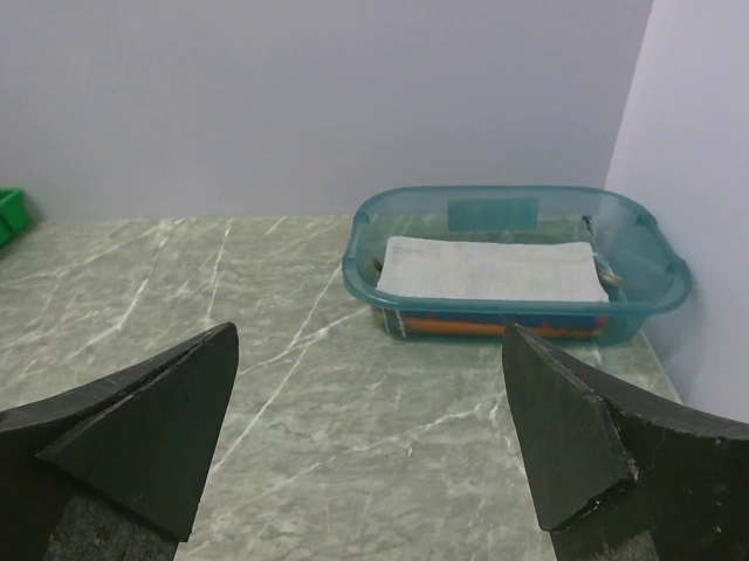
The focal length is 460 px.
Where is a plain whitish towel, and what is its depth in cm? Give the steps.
Location: (419, 268)
Edges: (383, 266), (596, 273)
Size in the image = √((596 - 383)² + (273 - 266)²) = 213 px
True size ≈ 25.3 cm
Distance = focal length · true size / size in the image = 460 · 25.3 / 213 = 54.6 cm
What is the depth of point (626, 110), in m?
0.63
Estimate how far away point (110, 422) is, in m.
0.08
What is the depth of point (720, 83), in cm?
43.8
